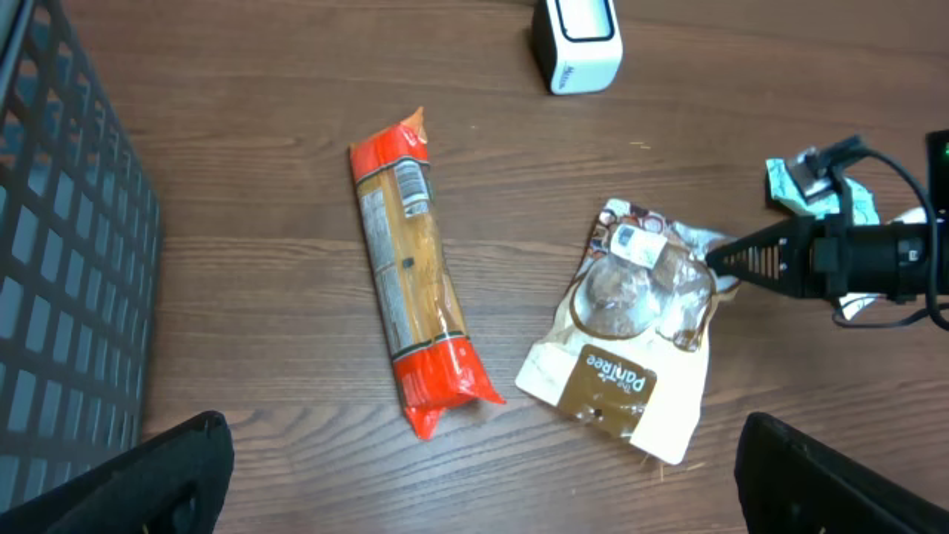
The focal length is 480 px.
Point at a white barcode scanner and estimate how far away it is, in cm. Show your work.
Pixel: (574, 28)
Edge pixels: (534, 47), (622, 47)
Span in the image = 622 - 534 = 88 px
Physical span ≈ 10.7 cm
Distance from the camera = focal length · physical span / span in the image = 480 · 10.7 / 88 = 58.4 cm
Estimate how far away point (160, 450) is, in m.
0.08
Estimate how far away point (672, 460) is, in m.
0.44
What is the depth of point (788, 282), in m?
0.39
